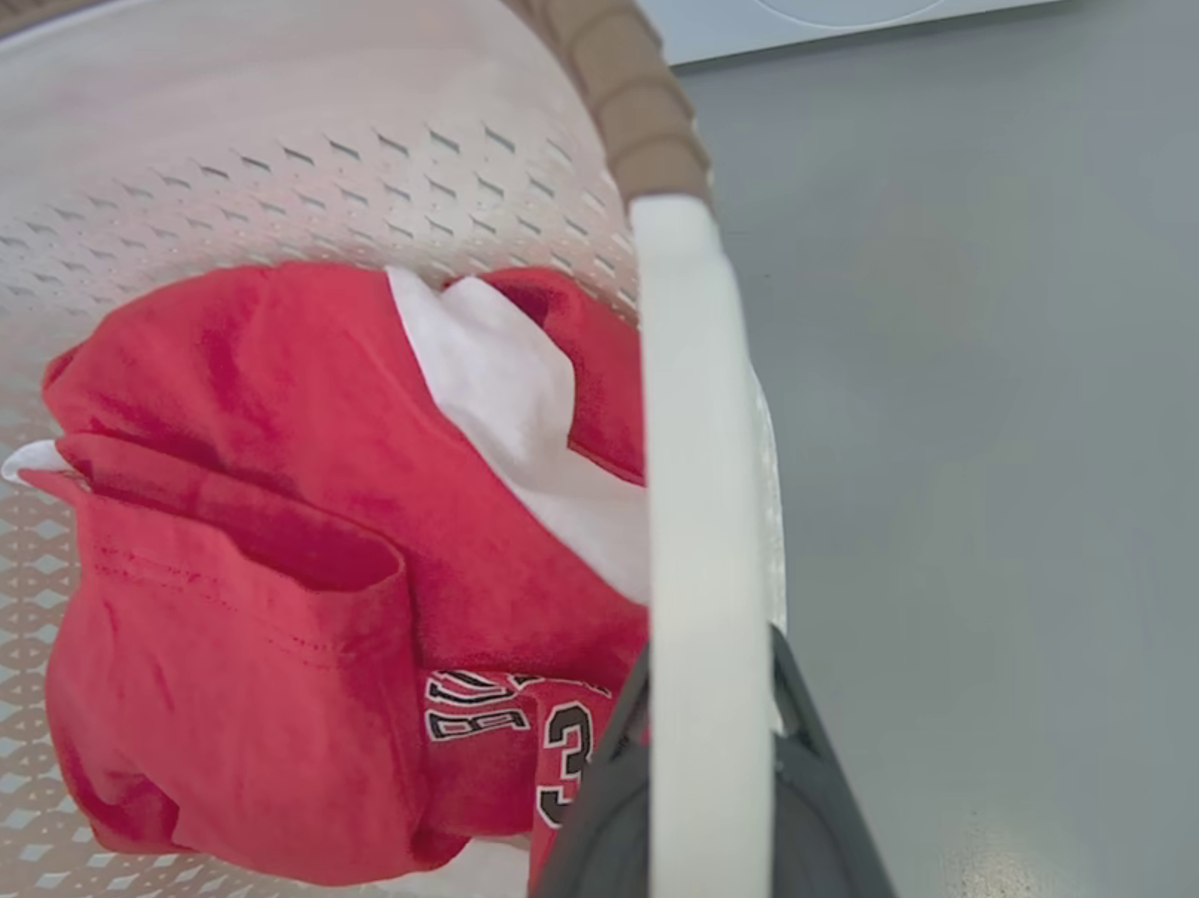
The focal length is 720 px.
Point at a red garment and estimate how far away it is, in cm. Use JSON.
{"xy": [349, 646], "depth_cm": 15.7}
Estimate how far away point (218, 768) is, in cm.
16.9
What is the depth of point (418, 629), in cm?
16.8
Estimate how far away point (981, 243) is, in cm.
22.3
